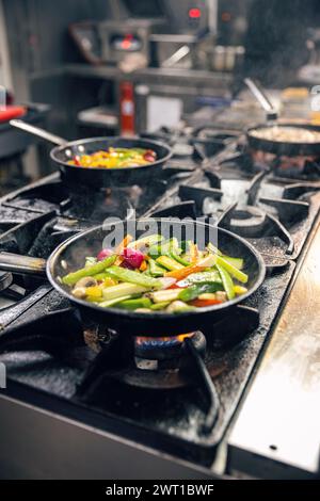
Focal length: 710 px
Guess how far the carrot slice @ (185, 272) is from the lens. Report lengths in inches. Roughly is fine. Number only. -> 42
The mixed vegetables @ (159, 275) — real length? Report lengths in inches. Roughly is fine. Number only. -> 11
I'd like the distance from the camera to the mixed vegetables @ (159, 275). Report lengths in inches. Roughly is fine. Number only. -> 42
